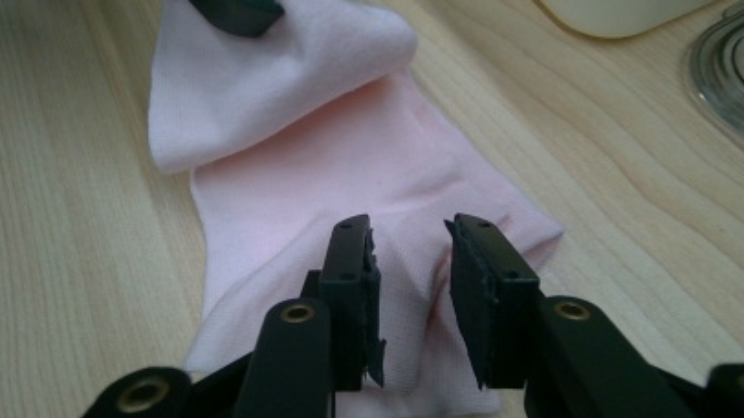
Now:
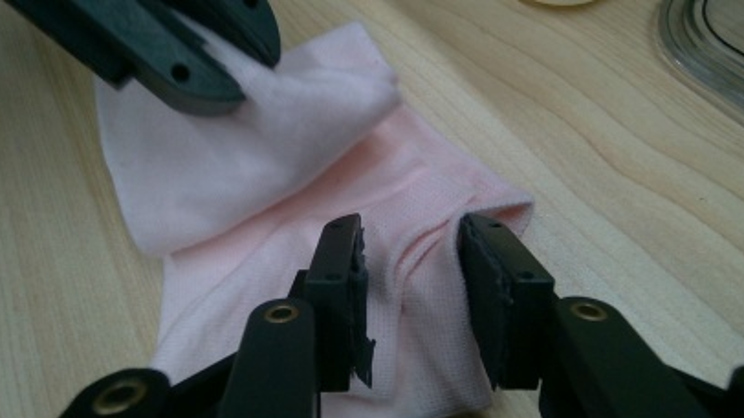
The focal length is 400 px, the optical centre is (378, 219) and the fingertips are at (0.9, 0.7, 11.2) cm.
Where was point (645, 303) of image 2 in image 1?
[668, 321]
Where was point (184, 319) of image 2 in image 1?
[226, 302]
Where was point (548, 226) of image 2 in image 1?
[582, 244]
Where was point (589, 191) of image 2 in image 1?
[620, 215]
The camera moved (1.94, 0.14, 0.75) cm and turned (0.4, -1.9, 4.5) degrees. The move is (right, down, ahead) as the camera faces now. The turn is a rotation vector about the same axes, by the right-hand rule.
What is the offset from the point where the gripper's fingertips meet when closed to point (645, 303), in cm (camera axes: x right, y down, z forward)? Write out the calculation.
In image 1: (668, 321)
Lens distortion: small
Corrected for the turn = (668, 321) rotated by (-0.4, 1.9, -4.5) degrees = (697, 302)
Shift in x = 697 - 645 = 52 px
Pixels from centre = 697 - 378 = 319 px
Depth = (focal length × move right - pixels from centre × move ahead) / shift = (400 × 1.94 - 319 × 0.75) / 52 = (776 - 239.25) / 52 = 536.75 / 52 = 10.3 cm
Right of the camera = (x - centre x) × depth / focal length = (645 - 378) × 10.3 / 400 = 6.9 cm
Down from the camera = (y - centre y) × depth / focal length = (303 - 219) × 10.3 / 400 = 2.2 cm
Offset = (right, down, depth) - fingertips = (6.9, 2.2, 10.3) - (0.9, 0.7, 11.2) = (6.0, 1.5, -0.9) cm
Between the fingers? no
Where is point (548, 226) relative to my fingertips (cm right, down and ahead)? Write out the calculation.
In image 1: (582, 244)
Lens distortion: small
Corrected for the turn = (582, 244) rotated by (-0.4, 1.9, -4.5) degrees = (601, 230)
Shift in x = 601 - 548 = 53 px
Pixels from centre = 601 - 378 = 223 px
Depth = (focal length × move right - pixels from centre × move ahead) / shift = (400 × 1.94 - 223 × 0.75) / 53 = (776 - 167.25) / 53 = 608.75 / 53 = 11.5 cm
Right of the camera = (x - centre x) × depth / focal length = (548 - 378) × 11.5 / 400 = 4.9 cm
Down from the camera = (y - centre y) × depth / focal length = (226 - 219) × 11.5 / 400 = 0.2 cm
Offset = (right, down, depth) - fingertips = (4.9, 0.2, 11.5) - (0.9, 0.7, 11.2) = (4.0, -0.5, 0.3) cm
Between the fingers? maybe
